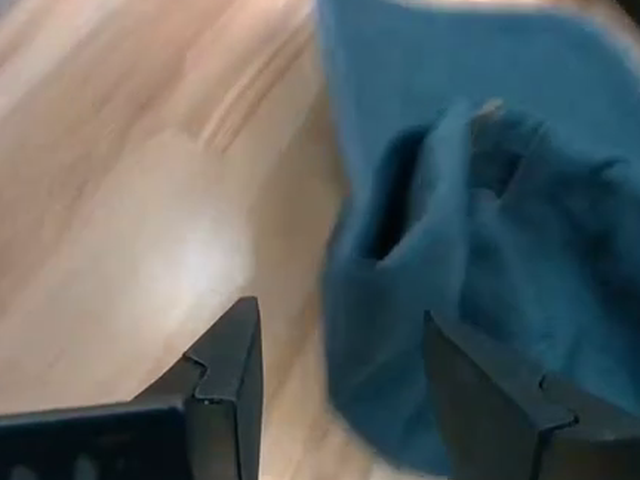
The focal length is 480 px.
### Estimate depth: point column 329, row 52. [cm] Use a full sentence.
The camera sees point column 329, row 52 at a depth of 20.2 cm.

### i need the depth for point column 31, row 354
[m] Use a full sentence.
Point column 31, row 354 is at a depth of 0.145 m.

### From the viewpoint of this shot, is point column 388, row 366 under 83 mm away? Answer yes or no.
No

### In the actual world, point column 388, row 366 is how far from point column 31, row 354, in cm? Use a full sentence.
The Euclidean distance from point column 388, row 366 to point column 31, row 354 measures 11.2 cm.

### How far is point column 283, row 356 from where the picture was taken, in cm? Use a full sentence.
Relative to the camera, point column 283, row 356 sits at a depth of 17.8 cm.

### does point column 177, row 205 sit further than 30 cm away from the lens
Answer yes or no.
No

